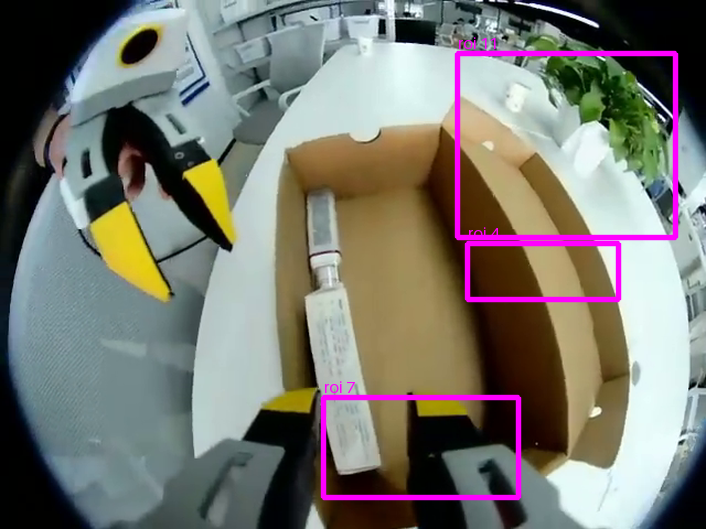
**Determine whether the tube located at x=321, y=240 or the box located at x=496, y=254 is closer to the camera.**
the box

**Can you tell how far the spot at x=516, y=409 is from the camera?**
about 0.136 metres

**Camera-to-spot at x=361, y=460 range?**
about 0.109 metres

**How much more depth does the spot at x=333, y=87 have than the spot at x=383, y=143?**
about 0.221 metres

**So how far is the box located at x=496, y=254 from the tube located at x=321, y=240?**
about 0.149 metres

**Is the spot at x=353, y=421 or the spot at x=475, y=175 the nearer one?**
the spot at x=353, y=421

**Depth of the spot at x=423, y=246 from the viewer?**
about 0.226 metres

